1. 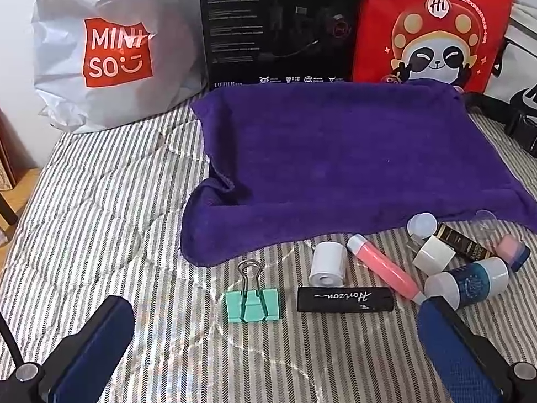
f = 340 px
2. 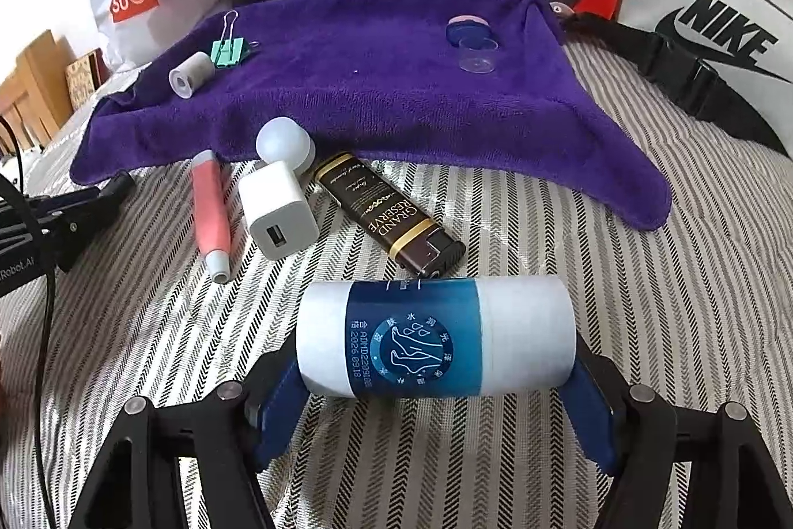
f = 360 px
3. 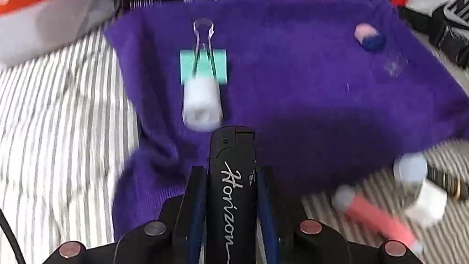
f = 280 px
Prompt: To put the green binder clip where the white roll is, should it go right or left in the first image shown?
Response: Right.

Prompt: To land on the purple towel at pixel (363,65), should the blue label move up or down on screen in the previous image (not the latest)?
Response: Up.

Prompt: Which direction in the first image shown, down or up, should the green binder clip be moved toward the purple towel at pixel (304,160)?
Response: Up.

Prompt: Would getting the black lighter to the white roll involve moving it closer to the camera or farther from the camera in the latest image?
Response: Farther.

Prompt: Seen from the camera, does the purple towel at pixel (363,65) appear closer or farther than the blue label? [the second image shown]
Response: Farther.

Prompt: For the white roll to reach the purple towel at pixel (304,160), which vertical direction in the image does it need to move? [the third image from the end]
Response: Up.

